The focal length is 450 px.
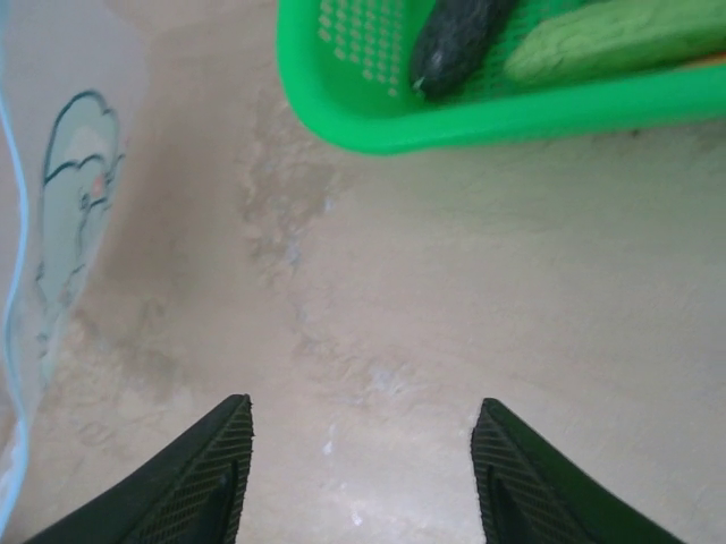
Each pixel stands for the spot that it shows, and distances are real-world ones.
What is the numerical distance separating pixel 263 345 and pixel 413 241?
132 millimetres

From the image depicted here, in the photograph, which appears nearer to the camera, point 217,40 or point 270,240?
point 270,240

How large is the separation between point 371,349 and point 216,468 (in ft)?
0.676

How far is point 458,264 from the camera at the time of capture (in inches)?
10.29

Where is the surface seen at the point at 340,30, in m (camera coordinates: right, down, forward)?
(-0.010, -0.126, 0.235)

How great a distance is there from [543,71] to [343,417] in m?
0.227

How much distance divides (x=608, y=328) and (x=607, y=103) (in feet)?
0.394

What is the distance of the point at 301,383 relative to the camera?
0.301 metres

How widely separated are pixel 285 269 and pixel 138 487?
25.9 cm

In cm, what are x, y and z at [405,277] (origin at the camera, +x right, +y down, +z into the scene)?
(2.8, 0.5, 27.6)

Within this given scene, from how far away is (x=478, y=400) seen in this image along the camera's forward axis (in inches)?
9.73

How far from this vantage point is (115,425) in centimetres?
38.2

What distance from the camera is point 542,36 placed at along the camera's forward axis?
21.9cm

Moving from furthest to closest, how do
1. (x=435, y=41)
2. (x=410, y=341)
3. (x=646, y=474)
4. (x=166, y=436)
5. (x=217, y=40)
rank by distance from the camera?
(x=217, y=40) → (x=166, y=436) → (x=410, y=341) → (x=435, y=41) → (x=646, y=474)

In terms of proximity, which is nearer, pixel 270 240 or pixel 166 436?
pixel 270 240

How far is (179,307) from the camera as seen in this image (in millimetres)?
363

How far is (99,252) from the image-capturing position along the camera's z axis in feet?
1.387

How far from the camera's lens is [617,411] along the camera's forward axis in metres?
0.216

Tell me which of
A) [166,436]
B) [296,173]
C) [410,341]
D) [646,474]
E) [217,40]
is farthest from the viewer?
[217,40]

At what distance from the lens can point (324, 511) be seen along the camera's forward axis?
0.925 feet

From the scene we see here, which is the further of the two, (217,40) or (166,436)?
(217,40)

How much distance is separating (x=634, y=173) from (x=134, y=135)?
1.344 ft

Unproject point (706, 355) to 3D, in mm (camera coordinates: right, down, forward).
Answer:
(158, 39, 203)
